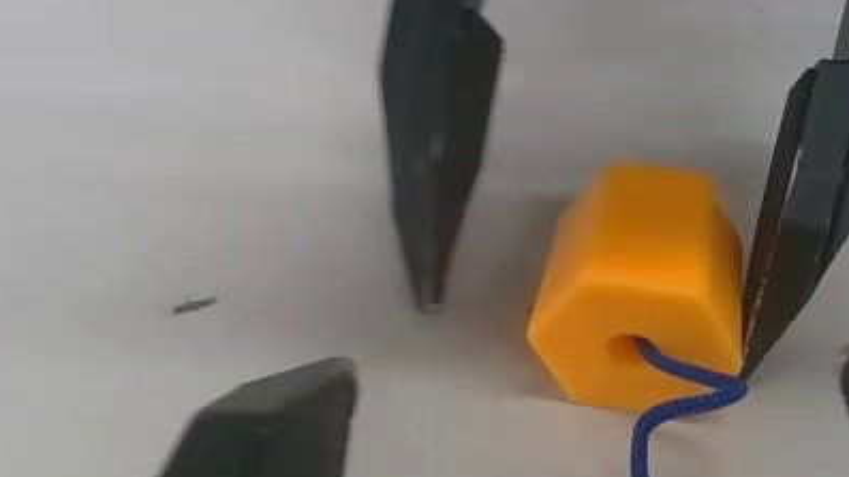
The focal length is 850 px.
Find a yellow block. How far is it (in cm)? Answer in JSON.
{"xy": [644, 262], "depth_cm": 12.4}
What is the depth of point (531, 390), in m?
0.144
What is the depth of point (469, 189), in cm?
14.8
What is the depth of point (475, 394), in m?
0.143
